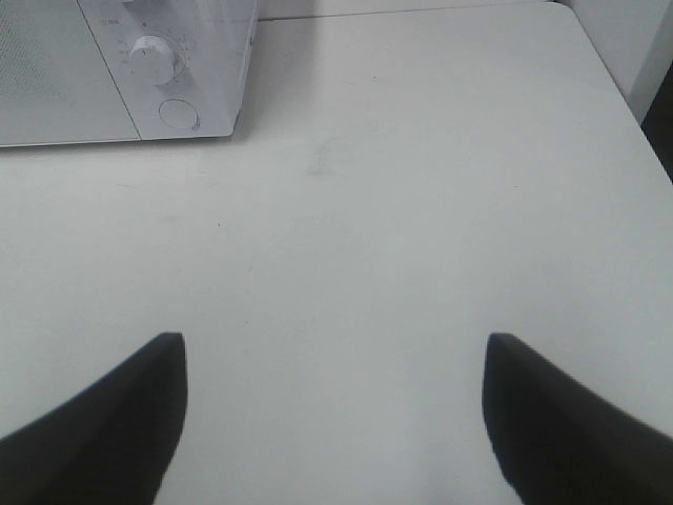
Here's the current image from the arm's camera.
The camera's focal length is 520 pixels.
Q: Is the round button within a radius of 7.1 inches around the gripper fingertips?
A. No
B. Yes
A: A.
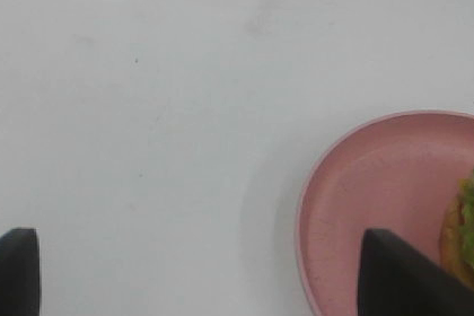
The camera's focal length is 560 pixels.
Q: Is the pink plate @ (371, 211) within a radius of 20 inches around the gripper fingertips?
A. Yes
B. No
A: A.
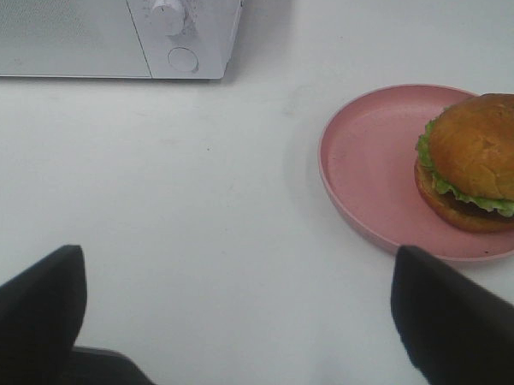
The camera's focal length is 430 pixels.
Q: Is the burger @ (471, 163) within a radius of 20 inches around the gripper fingertips?
A. Yes
B. No
A: A.
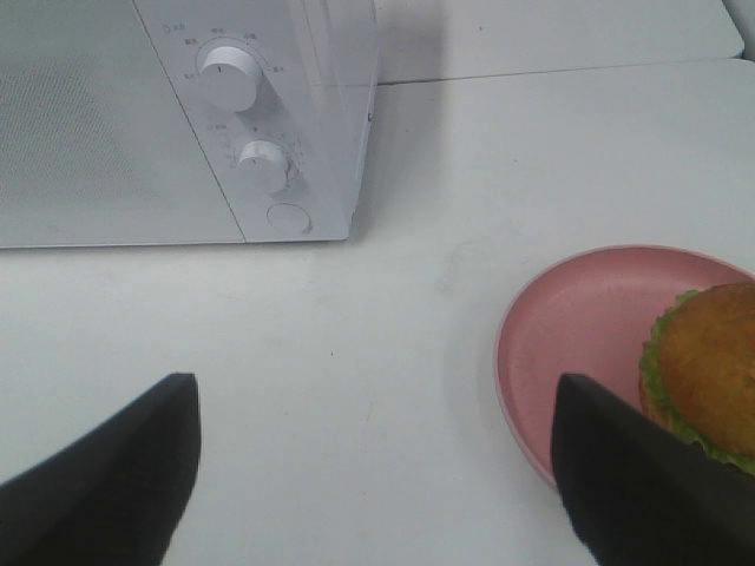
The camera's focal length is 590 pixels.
Q: Is the burger @ (713, 366) within a radius of 7.1 inches around the gripper fingertips?
A. Yes
B. No
A: B.
